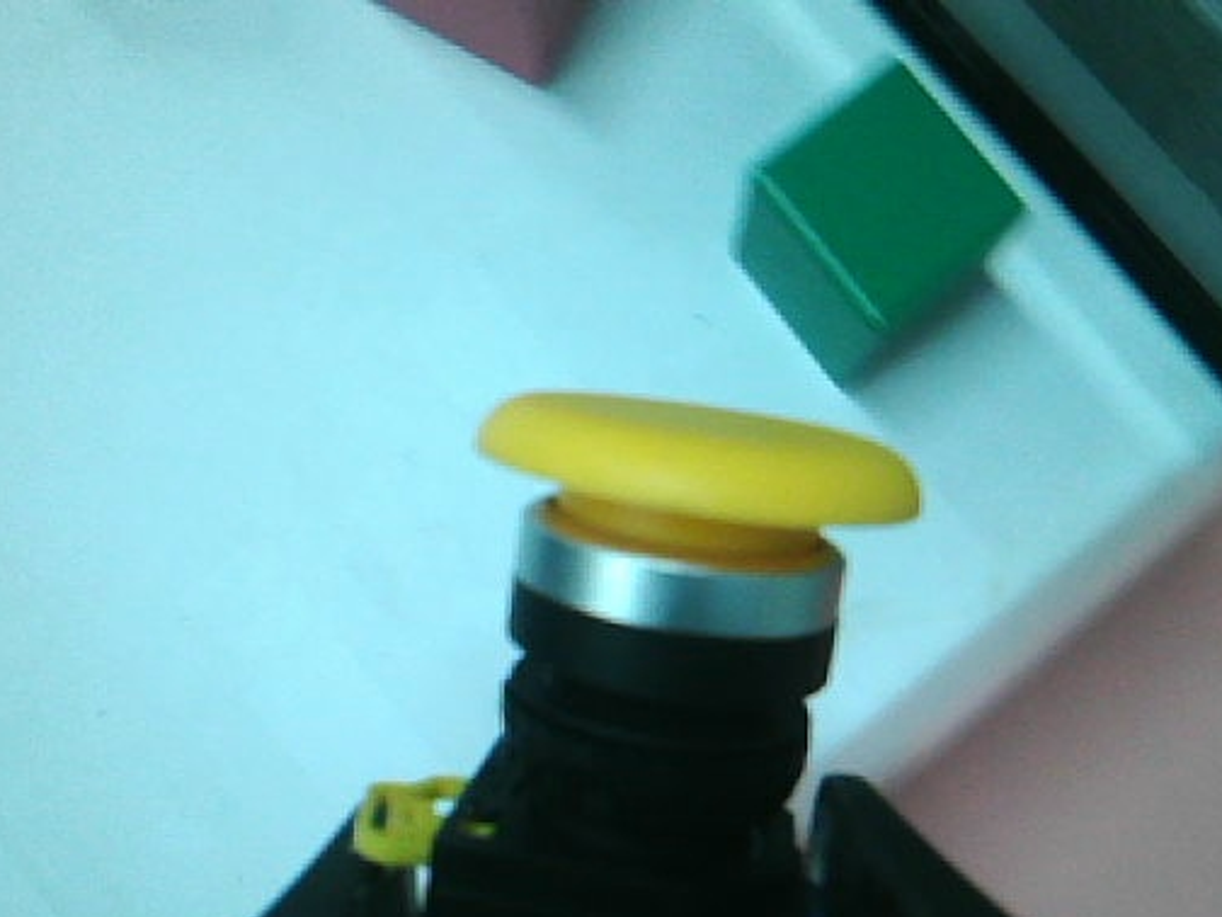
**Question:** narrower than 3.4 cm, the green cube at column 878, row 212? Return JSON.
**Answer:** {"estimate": false}

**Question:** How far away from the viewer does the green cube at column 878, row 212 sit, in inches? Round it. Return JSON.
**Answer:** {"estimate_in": 11}

